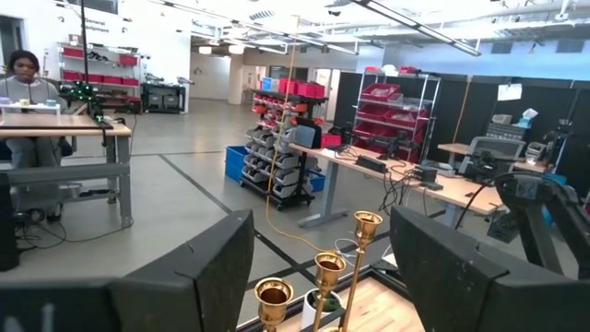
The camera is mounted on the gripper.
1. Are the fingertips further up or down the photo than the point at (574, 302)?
In the photo, the fingertips appear further up.
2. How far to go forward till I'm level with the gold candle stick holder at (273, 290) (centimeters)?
About 11.0 centimeters, forward only.
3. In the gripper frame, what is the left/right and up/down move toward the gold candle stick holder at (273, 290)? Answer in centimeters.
Move the gripper 3.1 centimeters left and 13.1 centimeters down.
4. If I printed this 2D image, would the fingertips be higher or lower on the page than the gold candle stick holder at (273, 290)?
The fingertips are higher in the 2D image.
